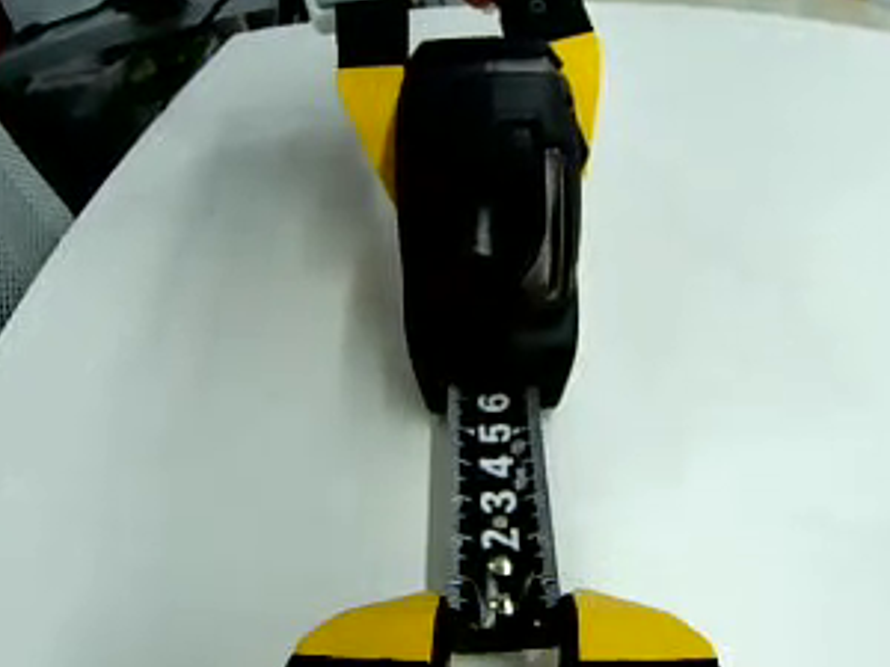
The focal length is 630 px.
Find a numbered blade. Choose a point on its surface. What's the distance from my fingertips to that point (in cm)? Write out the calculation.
Where the fingertips would meet: pixel (526, 568), depth: about 12.5 cm
Numbered blade: pixel (502, 594), depth: about 11.3 cm
Forward = object depth - fingertip depth = 11.3 - 12.5 = -1.2 cm
Right of the fingertips: about -0.5 cm
Down from the fingertips: about 0.0 cm
Straight-line distance = sqrt(forward^2 + right^2 + down^2) = sqrt((-1.2)^2 + (-0.5)^2 + 0.0^2) = 1.3 cm
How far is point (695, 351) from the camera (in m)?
0.18
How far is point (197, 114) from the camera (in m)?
0.35
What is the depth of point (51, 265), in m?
0.24
